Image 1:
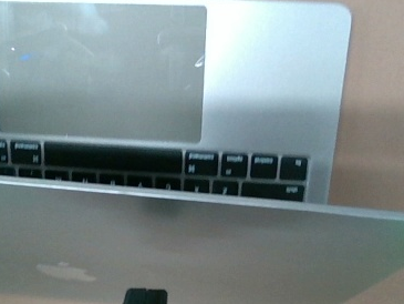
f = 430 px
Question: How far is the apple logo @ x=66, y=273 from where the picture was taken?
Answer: 0.25 m.

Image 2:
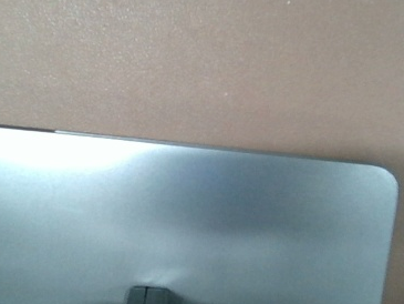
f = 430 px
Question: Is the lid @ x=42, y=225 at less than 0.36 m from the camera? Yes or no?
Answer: Yes.

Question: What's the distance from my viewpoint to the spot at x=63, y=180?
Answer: 0.16 m.

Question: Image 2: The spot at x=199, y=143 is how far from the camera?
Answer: 0.16 m.

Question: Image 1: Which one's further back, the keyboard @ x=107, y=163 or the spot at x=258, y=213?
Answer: The keyboard @ x=107, y=163.

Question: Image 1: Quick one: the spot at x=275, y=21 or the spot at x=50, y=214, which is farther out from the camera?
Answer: The spot at x=275, y=21.

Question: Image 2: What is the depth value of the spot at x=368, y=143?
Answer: 0.16 m.

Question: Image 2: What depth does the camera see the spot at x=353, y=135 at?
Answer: 0.16 m.

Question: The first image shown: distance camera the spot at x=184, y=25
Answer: 0.26 m.

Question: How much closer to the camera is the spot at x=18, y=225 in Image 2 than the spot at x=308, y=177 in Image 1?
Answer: 0.12 m.

